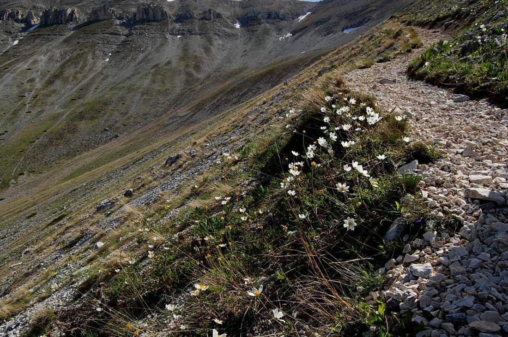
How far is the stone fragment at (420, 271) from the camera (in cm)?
265.8
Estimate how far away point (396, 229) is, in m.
3.270
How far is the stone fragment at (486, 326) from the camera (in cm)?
200.2
